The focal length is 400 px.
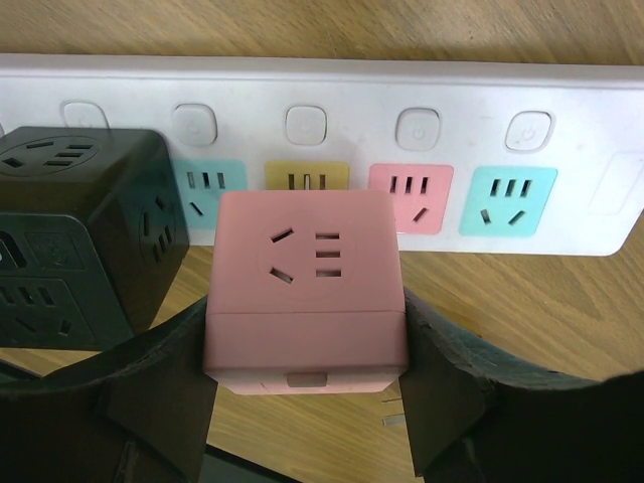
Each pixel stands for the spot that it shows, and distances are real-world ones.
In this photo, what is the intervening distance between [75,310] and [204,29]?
4.60 inches

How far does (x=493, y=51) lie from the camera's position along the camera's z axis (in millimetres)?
165

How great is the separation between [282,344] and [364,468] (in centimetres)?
35.2

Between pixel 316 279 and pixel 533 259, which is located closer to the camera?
pixel 316 279

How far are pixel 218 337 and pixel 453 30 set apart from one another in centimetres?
14.8

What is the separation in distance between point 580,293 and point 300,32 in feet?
0.748

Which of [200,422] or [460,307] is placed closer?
[200,422]

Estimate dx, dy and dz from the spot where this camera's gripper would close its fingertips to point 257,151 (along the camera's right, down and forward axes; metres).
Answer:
(-0.021, -0.056, 0.008)

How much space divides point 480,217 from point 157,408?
144 mm

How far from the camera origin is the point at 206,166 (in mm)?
162

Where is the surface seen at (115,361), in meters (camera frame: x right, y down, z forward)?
(-0.044, 0.025, 0.083)

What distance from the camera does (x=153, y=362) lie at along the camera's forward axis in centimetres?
8.5

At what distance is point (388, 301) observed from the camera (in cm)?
11.8

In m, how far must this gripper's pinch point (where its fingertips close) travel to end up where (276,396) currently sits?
0.202

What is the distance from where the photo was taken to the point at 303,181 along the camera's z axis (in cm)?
16.4

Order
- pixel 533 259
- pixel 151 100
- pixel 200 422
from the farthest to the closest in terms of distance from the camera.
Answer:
1. pixel 533 259
2. pixel 151 100
3. pixel 200 422

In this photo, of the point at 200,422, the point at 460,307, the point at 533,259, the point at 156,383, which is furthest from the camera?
the point at 460,307

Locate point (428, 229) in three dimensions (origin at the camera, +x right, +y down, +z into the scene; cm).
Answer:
(4.7, -0.6, 17.8)

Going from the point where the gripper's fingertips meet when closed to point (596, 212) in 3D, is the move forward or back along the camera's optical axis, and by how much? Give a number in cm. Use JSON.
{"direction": "forward", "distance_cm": 2.2}

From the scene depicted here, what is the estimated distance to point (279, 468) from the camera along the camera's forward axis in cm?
39.8

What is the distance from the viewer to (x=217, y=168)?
163 mm

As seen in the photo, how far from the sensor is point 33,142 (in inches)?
5.66

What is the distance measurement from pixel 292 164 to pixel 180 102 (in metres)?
0.047

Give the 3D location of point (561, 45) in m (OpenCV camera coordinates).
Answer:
(0.099, -0.083, 0.163)

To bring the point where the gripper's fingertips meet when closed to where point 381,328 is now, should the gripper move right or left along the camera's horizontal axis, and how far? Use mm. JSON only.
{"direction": "right", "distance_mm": 22}

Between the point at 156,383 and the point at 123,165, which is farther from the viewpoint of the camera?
the point at 123,165

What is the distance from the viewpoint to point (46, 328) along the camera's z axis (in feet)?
0.434
